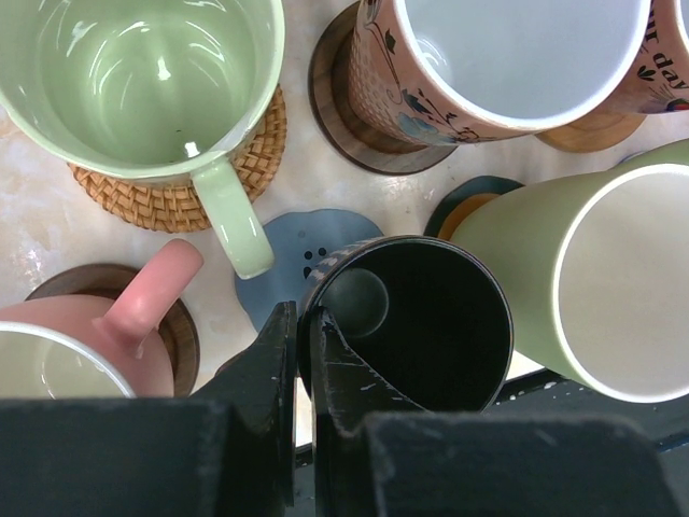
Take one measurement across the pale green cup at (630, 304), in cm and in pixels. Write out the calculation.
Actual span ≈ 8.1 cm
Endpoints: (593, 173), (659, 401)
Span in pixels = √((659 − 593)² + (401 − 173)²) = 237 px
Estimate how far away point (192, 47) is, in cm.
20.8
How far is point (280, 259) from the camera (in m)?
0.237
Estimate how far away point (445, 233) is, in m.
0.250
